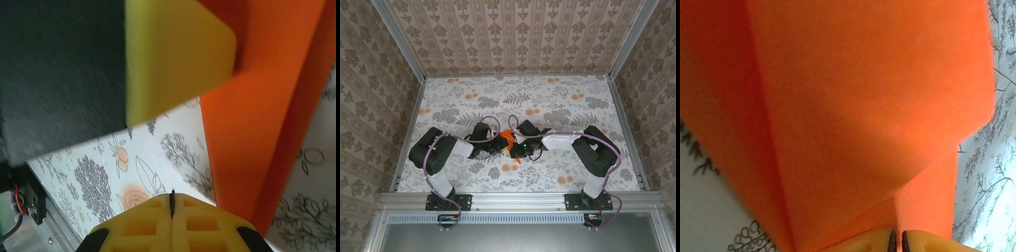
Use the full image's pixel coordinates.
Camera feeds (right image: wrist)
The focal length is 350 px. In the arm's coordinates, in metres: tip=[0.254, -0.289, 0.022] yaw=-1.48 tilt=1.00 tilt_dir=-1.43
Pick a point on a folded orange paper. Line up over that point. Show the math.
Folded orange paper: at (853, 37)
Going straight down, the gripper lands at: (869, 231)
Gap right in the image ~ -0.010 m
Gap up in the image ~ 0.057 m
Image right, in the arm's axes = (cos(yaw), sin(yaw)) = (cos(-1.48), sin(-1.48)) = (0.091, -0.996)
Image up, in the arm's axes = (-sin(yaw), cos(yaw)) = (0.996, 0.091)
Move = gap right * image right + gap up * image up = -0.010 * (0.091, -0.996) + 0.057 * (0.996, 0.091) = (0.056, 0.015) m
New position = tip + move = (0.254, -0.289) + (0.056, 0.015) = (0.310, -0.274) m
Length of the move = sqrt(0.056**2 + 0.015**2) = 0.058 m
Lined up before the move (within 0.02 m)? 0.058 >= 0.02, so no
